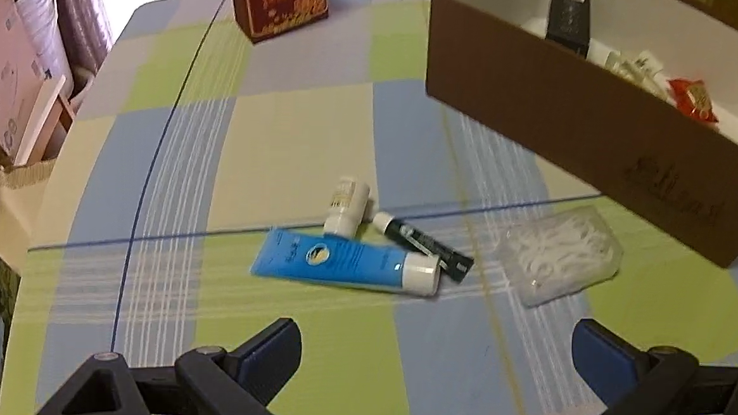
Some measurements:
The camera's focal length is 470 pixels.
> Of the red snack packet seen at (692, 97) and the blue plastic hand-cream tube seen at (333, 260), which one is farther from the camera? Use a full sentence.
Depth comparison of the blue plastic hand-cream tube seen at (333, 260) and the red snack packet seen at (692, 97): the farther is the red snack packet.
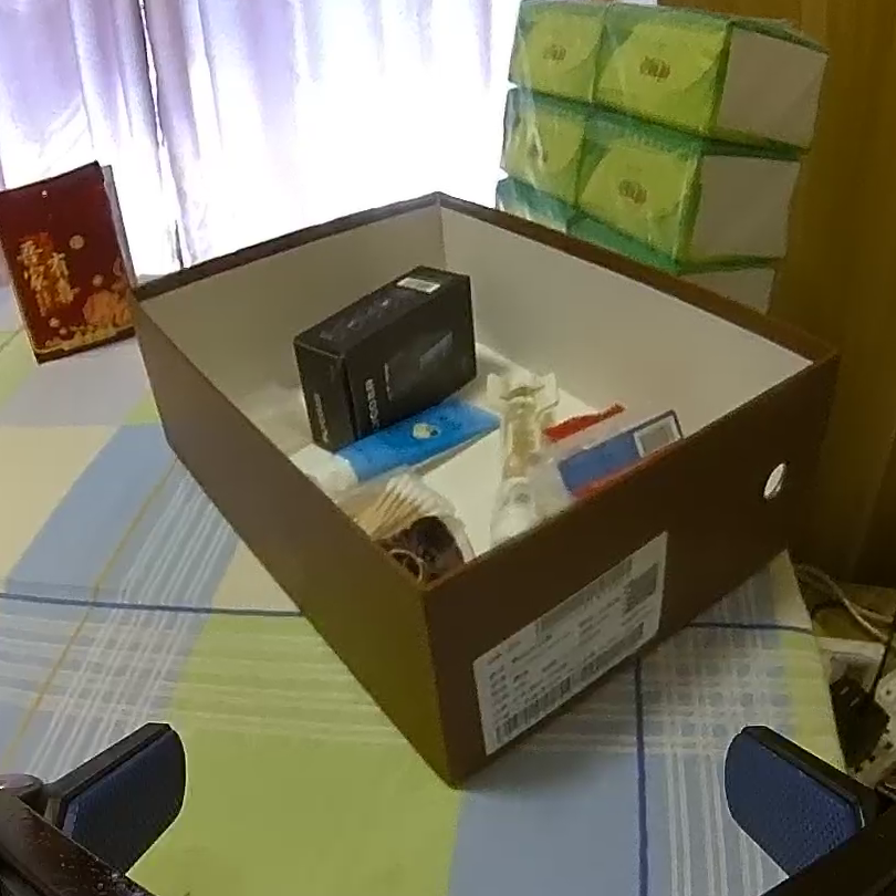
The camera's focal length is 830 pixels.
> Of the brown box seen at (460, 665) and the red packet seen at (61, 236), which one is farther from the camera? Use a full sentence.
Depth comparison of the red packet seen at (61, 236) and the brown box seen at (460, 665): the farther is the red packet.
